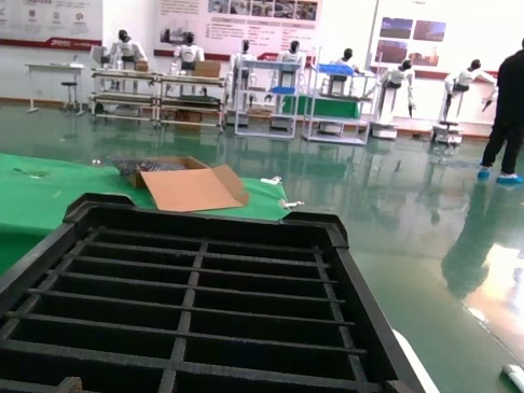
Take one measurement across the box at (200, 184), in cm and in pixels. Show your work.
Physical span ~ 31.5 cm
Edge pixels: (133, 184), (242, 184)
Apparent span = 242 - 133 = 109 px
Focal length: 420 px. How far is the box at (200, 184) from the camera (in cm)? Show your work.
Depth = focal length * physical span / apparent span = 420 * 31.5 / 109 = 121.4 cm
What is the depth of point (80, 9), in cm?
673.9
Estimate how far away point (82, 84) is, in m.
6.893
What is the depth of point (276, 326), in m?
0.374
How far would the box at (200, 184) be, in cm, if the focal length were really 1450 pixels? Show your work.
Depth = focal length * physical span / apparent span = 1450 * 31.5 / 109 = 419.0 cm
